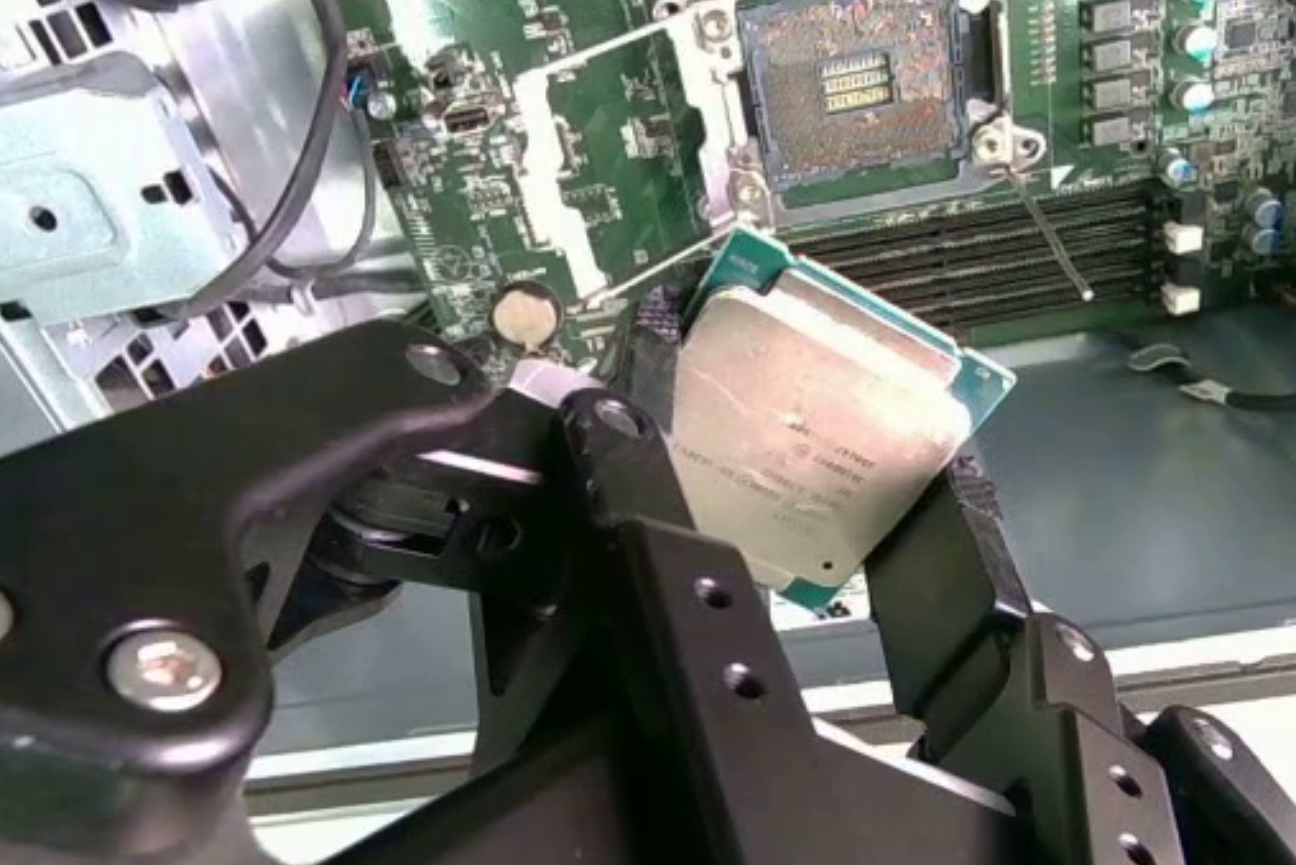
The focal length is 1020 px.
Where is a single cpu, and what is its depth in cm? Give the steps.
Pixel: (810, 427)
Edge pixels: (681, 336), (915, 496)
Apparent span = sqrt((915 - 681)**2 + (496 - 336)**2) = 283 px
Actual span ~ 4.3 cm
Distance from the camera = focal length * actual span / apparent span = 1020 * 4.3 / 283 = 15.5 cm
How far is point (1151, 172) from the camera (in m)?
0.297
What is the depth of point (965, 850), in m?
0.087
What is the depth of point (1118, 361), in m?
0.317
